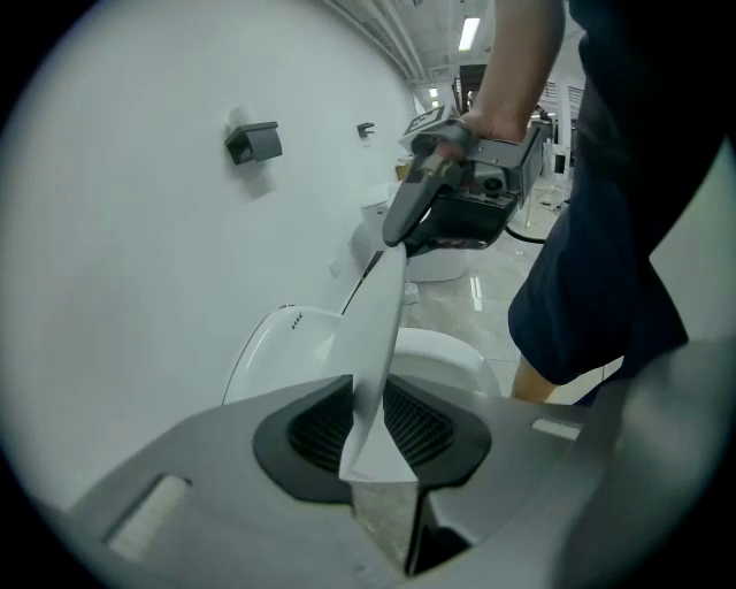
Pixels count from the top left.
Measured from the camera, the point at (438, 138) is 12.6 centimetres away.
As for the point at (520, 223) and the point at (289, 315), the farther away is the point at (520, 223).
Measured from the camera, the point at (332, 387) is 9.0 centimetres away.
The range from the camera to the point at (216, 249) is 44.6 centimetres.
The point at (432, 411) has a depth from the camera of 6.5 centimetres.
